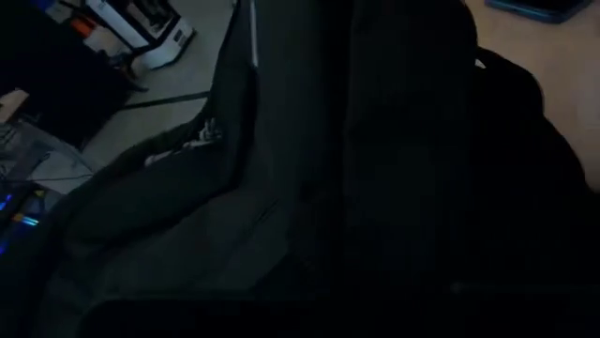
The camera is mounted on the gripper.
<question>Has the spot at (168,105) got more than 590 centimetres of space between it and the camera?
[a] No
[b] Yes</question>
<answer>[a] No</answer>
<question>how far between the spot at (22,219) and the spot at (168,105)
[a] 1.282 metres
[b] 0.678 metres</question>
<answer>[a] 1.282 metres</answer>
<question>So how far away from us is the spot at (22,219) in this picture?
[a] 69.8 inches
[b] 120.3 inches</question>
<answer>[a] 69.8 inches</answer>
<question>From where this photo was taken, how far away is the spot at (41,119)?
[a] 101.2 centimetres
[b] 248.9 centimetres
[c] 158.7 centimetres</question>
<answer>[b] 248.9 centimetres</answer>
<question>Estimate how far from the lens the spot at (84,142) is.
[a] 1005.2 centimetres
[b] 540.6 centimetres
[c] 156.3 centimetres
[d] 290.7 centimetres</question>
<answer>[d] 290.7 centimetres</answer>
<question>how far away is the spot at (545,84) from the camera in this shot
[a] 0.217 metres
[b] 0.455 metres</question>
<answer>[a] 0.217 metres</answer>
